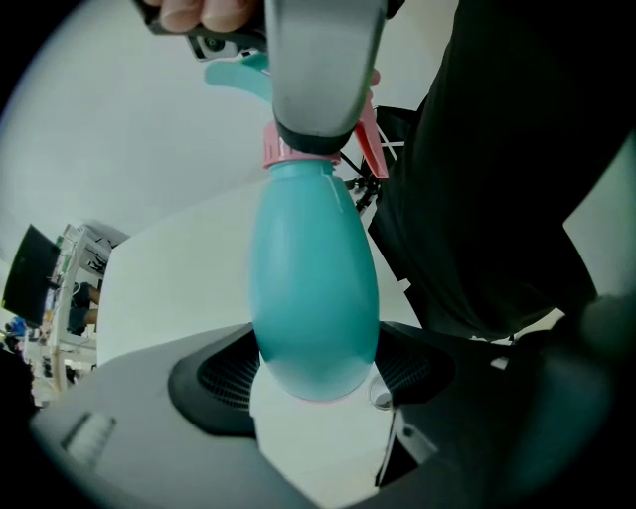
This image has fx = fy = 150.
Looking through the camera, the spot at pixel <406, 320> is about 22.4 centimeters away.
The 3D distance between the spot at pixel <406, 320> and the teal spray bottle @ <315, 299> comes to 25.3 centimeters.
Relative to the camera, the teal spray bottle @ <315, 299> sits at a depth of 5.4 centimeters.
The distance from the camera to the spot at pixel <383, 291> is 24.9 centimeters.
From where the picture was taken, the spot at pixel <199, 225> is about 30.9 centimeters away.
Seen from the camera, the spot at pixel <296, 271> lies at a depth of 5.4 centimeters.
The distance from the spot at pixel <296, 271> to the spot at pixel <190, 236> is 38.2 centimeters.
The image puts the spot at pixel <190, 236> at a depth of 29.4 centimeters.
